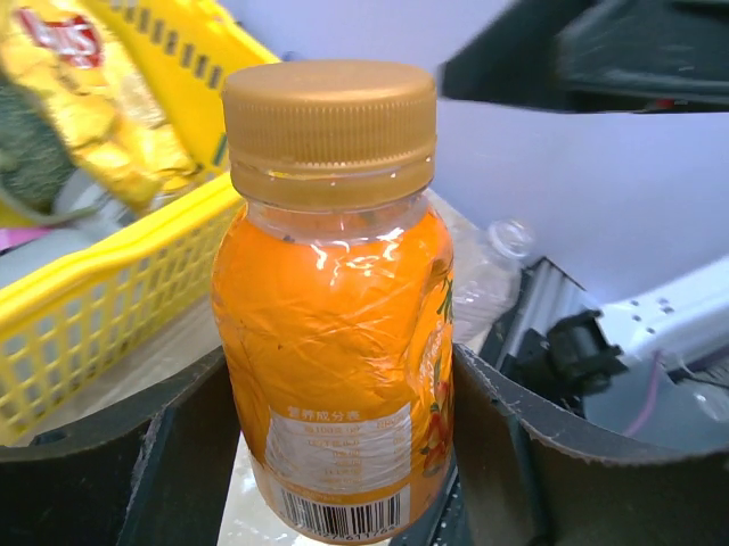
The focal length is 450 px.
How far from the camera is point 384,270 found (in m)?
0.081

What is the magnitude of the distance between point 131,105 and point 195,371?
1.247 feet

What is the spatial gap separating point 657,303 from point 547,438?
477 mm

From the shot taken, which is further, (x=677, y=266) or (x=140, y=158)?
(x=677, y=266)

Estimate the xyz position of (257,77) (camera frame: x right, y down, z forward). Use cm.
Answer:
(-2.0, -3.4, 7.6)

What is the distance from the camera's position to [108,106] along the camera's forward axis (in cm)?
33.4

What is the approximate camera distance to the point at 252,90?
68 mm

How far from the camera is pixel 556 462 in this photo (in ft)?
0.210

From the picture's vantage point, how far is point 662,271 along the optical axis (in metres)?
0.726

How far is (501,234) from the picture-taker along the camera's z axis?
80.8 centimetres

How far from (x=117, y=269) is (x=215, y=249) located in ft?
0.550

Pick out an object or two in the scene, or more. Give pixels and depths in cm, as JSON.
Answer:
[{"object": "small orange juice bottle", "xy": [336, 341], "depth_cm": 8.1}]

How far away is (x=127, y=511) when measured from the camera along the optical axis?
0.230ft

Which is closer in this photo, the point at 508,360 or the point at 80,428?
the point at 80,428

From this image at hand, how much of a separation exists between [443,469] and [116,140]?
0.334m

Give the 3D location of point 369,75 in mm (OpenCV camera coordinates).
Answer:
(0, -36, 78)

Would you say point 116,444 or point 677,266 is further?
point 677,266

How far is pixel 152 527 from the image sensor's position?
78 mm
